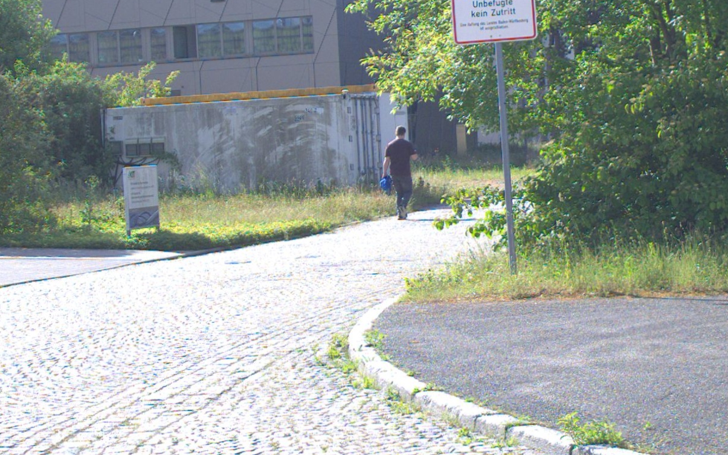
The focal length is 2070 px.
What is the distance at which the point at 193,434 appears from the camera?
11.1 metres

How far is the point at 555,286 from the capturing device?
17.8 metres

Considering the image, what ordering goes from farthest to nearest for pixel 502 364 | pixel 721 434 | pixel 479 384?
pixel 502 364 → pixel 479 384 → pixel 721 434

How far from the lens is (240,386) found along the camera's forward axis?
43.6 ft

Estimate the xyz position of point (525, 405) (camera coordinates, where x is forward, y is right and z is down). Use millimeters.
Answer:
(10982, 857, 939)

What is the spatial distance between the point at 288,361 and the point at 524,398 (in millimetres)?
3715

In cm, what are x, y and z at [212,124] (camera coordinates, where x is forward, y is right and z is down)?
(4763, -347, -235)

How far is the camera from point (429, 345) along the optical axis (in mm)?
14333

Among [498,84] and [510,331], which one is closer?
[510,331]

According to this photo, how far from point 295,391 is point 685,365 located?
7.91 ft

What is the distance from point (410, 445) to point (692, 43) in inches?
461

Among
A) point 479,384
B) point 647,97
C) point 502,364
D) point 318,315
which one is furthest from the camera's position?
point 647,97

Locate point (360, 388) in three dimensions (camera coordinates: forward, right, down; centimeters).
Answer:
(1282, -2, 99)

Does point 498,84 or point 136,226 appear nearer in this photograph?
point 498,84

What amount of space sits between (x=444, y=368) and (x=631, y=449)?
11.6 ft

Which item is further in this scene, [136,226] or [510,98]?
[136,226]

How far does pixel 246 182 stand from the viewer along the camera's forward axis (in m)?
47.4

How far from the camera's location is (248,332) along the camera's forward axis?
655 inches

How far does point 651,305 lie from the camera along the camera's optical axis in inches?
650

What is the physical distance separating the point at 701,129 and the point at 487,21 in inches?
83.3

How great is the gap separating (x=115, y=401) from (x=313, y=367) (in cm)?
168

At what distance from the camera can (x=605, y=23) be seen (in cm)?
2007

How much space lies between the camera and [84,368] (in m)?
14.7
